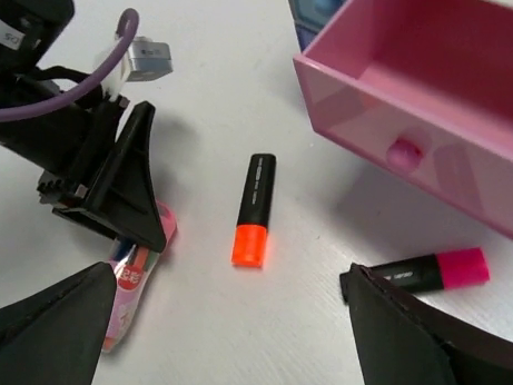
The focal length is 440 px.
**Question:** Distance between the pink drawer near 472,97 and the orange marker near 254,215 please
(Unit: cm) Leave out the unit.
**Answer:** 18.4

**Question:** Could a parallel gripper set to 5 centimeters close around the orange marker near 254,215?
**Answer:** Yep

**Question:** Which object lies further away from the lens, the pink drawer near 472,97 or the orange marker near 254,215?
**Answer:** orange marker

